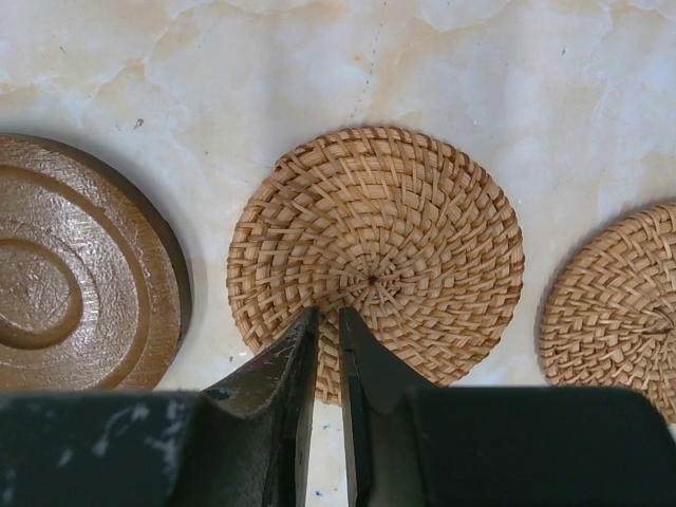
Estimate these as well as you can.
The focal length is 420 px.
Operator: Compute the depth of the surface at (538, 99) in camera coordinates.
Robot: approximately 136 millimetres
Operator: i need the depth for the woven coaster at (391, 211)
Robot: approximately 139 millimetres
Operator: How far away from the viewer does the surface at (304, 329) sit?
Robot: approximately 119 millimetres
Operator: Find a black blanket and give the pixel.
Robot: No black blanket in view, so I can't say.
